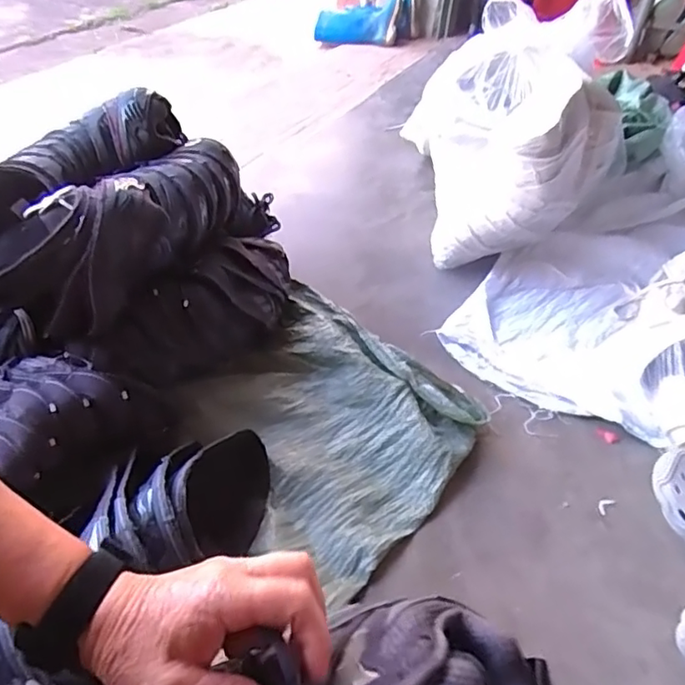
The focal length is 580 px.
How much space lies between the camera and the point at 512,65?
121.9 centimetres

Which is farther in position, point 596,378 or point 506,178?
point 506,178

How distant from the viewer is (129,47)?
85.88 inches

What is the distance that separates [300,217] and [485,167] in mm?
439

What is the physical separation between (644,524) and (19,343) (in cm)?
96.5

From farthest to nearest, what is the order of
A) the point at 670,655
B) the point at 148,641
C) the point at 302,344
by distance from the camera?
the point at 302,344 > the point at 670,655 > the point at 148,641

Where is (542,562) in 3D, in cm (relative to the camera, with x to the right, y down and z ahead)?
(27.7, 30.3, 83.3)

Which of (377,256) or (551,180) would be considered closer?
(551,180)

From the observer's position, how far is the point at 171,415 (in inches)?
33.28

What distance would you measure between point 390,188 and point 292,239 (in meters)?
0.398

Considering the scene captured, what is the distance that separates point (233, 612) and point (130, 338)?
57.8 centimetres

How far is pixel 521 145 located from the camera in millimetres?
1134

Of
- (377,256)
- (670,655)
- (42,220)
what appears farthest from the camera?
(377,256)

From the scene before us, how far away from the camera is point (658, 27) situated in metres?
2.235

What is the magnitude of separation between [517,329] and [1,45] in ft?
7.607

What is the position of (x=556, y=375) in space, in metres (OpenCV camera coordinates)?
(0.387, 0.056, 1.069)

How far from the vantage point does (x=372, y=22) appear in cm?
227.8

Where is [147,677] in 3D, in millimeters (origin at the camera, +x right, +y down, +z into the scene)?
(-96, 164, 292)

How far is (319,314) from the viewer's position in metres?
1.078

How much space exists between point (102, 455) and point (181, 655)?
0.544m

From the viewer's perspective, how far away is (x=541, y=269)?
128.7 centimetres

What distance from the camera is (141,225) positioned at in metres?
0.812
